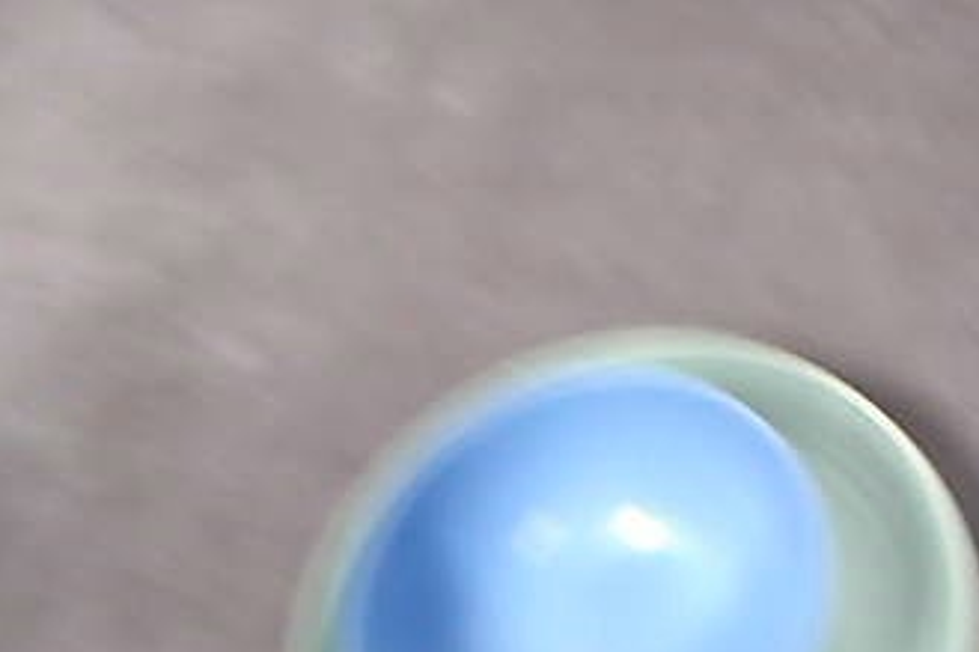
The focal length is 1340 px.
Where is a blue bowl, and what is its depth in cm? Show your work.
Position in the image: (584, 602)
Edges: (343, 593), (831, 593)
Apparent size = 831 - 343 = 488 px
Actual size ≈ 14.0 cm
Depth = focal length * actual size / apparent size = 1340 * 14.0 / 488 = 38.4 cm
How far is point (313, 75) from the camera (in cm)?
59.1
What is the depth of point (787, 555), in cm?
37.6
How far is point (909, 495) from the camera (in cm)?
37.9
